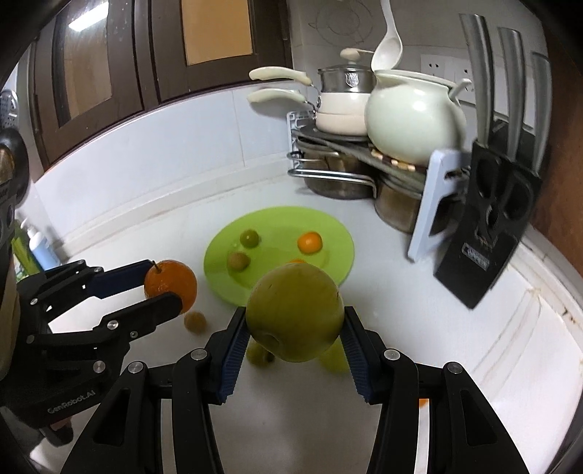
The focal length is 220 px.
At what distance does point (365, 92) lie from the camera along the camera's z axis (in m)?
0.323

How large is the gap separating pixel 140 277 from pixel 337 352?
0.175m

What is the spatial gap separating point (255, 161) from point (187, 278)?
47.1 cm

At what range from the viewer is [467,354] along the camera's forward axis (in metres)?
0.186

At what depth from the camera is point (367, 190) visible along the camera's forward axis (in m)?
0.437

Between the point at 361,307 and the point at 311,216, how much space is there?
189 millimetres

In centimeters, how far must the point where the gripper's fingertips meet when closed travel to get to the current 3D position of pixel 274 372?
12.2

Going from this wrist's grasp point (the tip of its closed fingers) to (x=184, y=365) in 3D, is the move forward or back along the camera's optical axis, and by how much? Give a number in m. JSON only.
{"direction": "back", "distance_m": 0.062}

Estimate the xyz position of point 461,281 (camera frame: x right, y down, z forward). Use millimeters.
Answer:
(220, 40, 236)

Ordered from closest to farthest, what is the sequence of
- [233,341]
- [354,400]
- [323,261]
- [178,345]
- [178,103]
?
1. [233,341]
2. [354,400]
3. [178,345]
4. [323,261]
5. [178,103]

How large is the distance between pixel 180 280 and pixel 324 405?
6.73 inches

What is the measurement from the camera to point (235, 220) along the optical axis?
1.283 feet

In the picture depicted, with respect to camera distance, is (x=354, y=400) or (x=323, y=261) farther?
(x=323, y=261)

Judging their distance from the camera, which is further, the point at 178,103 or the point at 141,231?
the point at 141,231

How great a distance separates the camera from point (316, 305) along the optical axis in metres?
0.097

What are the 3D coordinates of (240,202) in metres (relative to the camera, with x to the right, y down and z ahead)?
(-0.122, -0.108, 0.487)

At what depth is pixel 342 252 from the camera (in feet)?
1.028

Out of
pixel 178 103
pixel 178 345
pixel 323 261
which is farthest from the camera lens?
pixel 178 103

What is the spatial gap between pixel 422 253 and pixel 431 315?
0.310 feet

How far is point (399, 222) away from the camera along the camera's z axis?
355 millimetres

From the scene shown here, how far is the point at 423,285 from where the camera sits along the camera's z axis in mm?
274

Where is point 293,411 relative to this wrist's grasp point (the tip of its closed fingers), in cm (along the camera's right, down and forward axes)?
(-0.2, 11.7, 4.6)

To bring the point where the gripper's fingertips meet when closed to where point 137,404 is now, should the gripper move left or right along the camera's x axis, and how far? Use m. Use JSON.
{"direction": "left", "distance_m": 0.050}

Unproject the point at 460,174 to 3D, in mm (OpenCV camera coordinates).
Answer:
(229, -105, 236)

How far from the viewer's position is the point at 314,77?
16.46 inches

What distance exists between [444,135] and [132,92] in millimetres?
645

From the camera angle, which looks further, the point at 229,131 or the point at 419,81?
the point at 229,131
